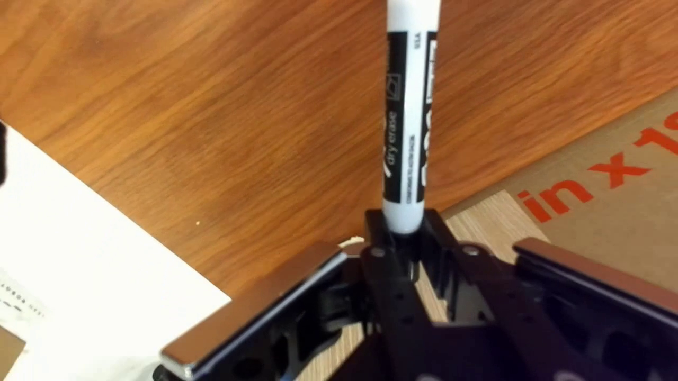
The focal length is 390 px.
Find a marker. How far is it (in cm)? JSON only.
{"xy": [410, 117], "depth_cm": 13.1}
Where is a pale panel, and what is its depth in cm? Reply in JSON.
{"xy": [489, 216], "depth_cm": 25.7}
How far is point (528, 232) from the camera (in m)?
0.235
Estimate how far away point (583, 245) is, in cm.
21.6
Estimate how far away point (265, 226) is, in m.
0.267
